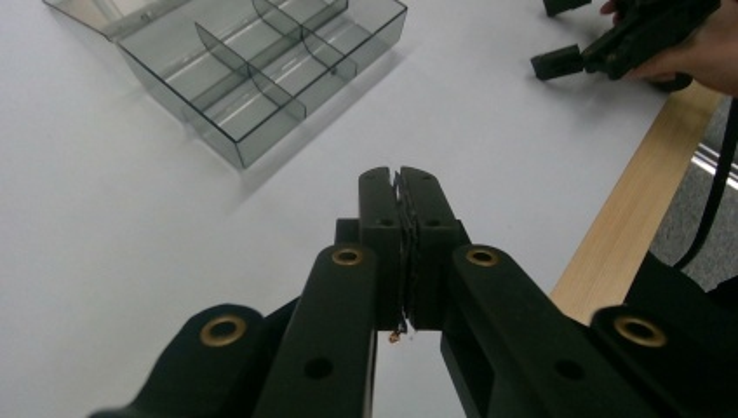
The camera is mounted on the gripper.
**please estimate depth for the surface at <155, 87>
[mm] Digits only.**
267

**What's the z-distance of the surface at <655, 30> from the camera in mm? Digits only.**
284

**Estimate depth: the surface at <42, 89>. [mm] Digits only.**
286

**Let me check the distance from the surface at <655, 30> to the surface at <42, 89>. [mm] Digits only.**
468

